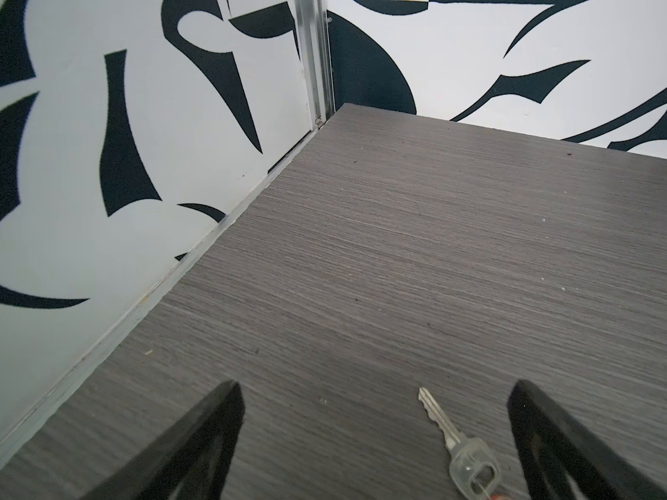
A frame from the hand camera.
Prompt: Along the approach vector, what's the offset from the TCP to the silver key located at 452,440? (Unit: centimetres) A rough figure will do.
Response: The fingertips would come level with the silver key located at 452,440 after a forward move of 3 cm.

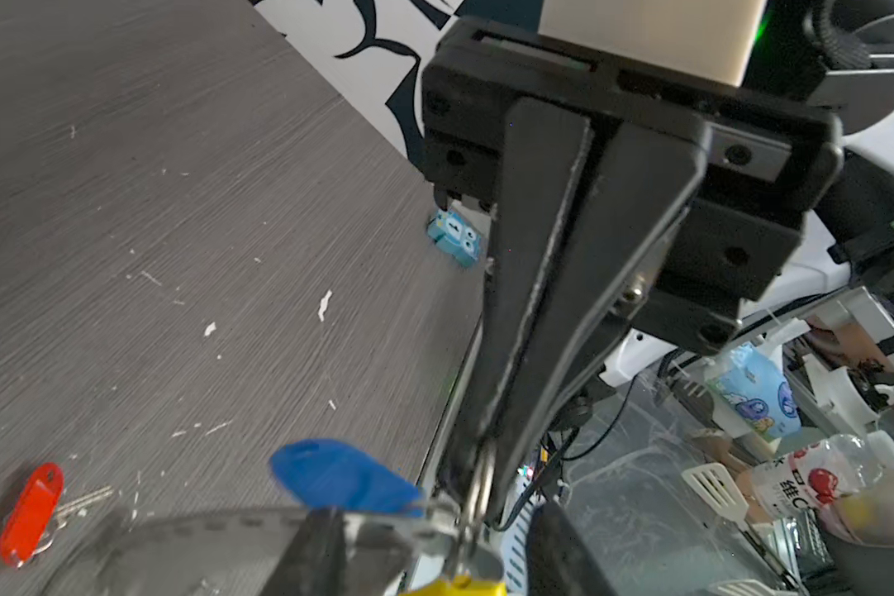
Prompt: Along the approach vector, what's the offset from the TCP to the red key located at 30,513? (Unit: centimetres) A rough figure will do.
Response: The fingertips would come level with the red key located at 30,513 after a forward move of 14 cm.

